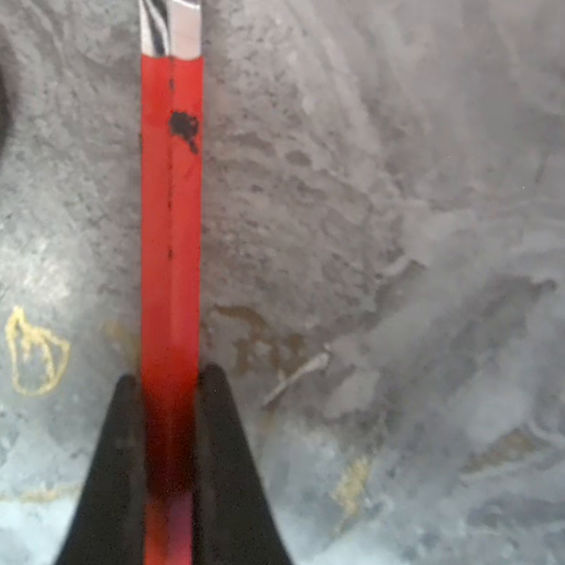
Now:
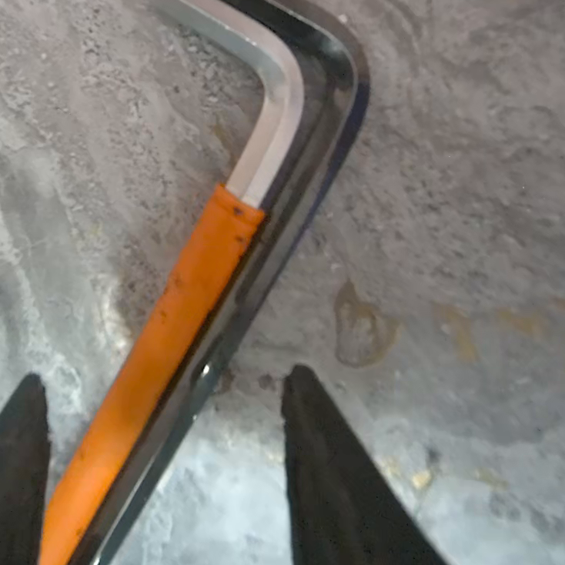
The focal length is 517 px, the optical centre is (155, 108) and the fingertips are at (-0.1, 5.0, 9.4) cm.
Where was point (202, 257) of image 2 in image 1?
out of view
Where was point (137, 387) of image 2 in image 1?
out of view
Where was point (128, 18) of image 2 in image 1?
out of view
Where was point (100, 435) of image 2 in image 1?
out of view
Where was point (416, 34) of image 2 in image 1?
[58, 32]
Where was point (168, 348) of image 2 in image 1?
out of view
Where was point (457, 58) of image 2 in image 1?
[101, 58]
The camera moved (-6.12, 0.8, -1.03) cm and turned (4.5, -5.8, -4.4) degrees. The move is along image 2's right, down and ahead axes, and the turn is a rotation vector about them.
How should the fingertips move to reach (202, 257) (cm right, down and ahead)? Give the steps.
Same point in image 1: out of view, so can't triangulate
Estimated depth ~ 11.1 cm
Right of the camera ~ 1.0 cm
Down from the camera ~ 3.0 cm
Offset = (right, down, depth) - fingertips = (1.0, 3.0, 11.1) - (-0.1, 5.0, 9.4) = (1.1, -2.0, 1.7) cm
If I closed now, would that point be between the fingertips? no
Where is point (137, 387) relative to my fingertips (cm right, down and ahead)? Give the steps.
Same point in image 1: out of view, so can't triangulate
Estimated depth ~ 11.5 cm
Right of the camera ~ -0.4 cm
Down from the camera ~ 5.8 cm
Offset = (right, down, depth) - fingertips = (-0.4, 5.8, 11.5) - (-0.1, 5.0, 9.4) = (-0.3, 0.8, 2.1) cm
If I closed now, would that point be between the fingertips? maybe
